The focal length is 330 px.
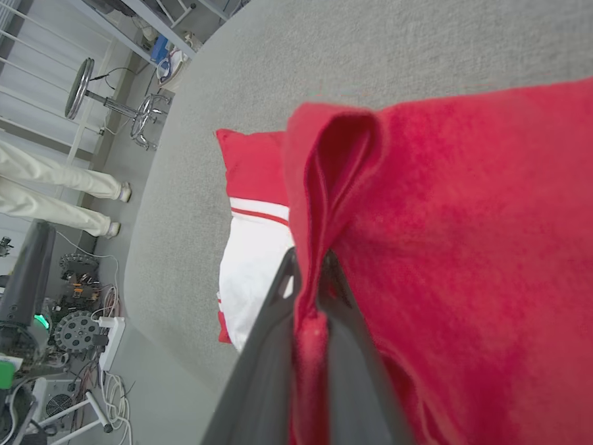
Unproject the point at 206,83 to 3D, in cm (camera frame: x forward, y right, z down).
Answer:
(45.5, -12.6, -19.6)

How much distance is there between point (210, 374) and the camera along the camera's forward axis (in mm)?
297

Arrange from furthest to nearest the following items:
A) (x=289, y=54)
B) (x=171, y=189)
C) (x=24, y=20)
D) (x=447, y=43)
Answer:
(x=24, y=20) > (x=171, y=189) > (x=289, y=54) > (x=447, y=43)

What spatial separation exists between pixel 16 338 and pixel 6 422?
0.07m

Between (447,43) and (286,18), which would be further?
(286,18)

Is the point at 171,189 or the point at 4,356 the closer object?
the point at 4,356

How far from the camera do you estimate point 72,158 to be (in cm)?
237.4

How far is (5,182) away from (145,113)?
0.79 metres

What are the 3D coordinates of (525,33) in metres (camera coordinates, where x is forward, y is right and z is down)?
(0.153, 0.112, -0.092)

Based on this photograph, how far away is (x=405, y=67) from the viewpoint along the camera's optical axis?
0.656 ft

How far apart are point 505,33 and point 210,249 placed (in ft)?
0.94

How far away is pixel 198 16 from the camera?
6.806 ft

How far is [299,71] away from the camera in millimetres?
286

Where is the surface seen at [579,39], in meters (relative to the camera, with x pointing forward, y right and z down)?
(0.135, 0.124, -0.080)

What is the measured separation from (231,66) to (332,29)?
0.594ft

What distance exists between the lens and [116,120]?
101.34 inches

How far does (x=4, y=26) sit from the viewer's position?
7.053 ft

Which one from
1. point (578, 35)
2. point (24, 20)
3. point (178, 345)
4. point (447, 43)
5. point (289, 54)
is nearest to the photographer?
point (578, 35)

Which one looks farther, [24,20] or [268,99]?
[24,20]

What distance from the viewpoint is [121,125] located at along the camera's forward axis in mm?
2569

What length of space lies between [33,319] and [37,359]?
3.2 centimetres

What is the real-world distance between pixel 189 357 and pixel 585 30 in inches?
14.96

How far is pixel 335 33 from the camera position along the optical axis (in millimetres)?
263
